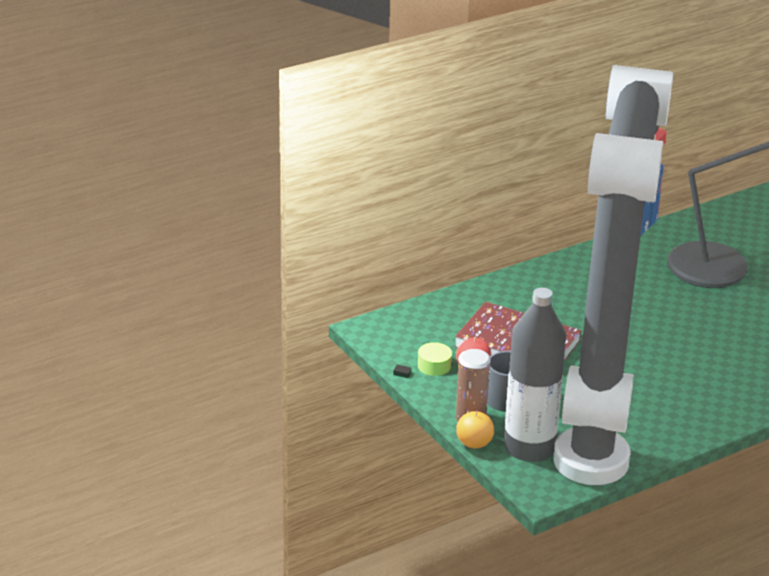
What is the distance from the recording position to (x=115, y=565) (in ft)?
13.103

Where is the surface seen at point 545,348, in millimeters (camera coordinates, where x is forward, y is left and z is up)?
(2990, -259, -97)

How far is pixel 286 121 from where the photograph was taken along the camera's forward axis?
334.0 centimetres

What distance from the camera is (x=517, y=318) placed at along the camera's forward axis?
3435mm

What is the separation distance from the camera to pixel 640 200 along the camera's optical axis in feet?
9.429

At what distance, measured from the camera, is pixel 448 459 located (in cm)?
403.2

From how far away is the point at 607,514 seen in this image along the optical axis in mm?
4177

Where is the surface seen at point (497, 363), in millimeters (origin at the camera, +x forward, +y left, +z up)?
(3256, -198, -132)

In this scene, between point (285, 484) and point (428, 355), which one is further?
point (285, 484)

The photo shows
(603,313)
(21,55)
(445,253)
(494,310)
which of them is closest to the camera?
(603,313)

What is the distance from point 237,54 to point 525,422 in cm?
324.1

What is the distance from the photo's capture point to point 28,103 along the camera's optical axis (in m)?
5.758

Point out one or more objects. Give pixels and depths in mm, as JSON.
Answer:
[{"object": "can", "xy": [472, 383], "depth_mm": 3134}, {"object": "cap", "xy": [434, 359], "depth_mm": 3305}]

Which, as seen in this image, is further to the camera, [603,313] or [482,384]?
[482,384]

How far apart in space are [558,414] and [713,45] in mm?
1102

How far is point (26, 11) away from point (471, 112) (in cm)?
313.2

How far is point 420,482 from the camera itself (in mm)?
4019

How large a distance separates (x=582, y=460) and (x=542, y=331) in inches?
9.45
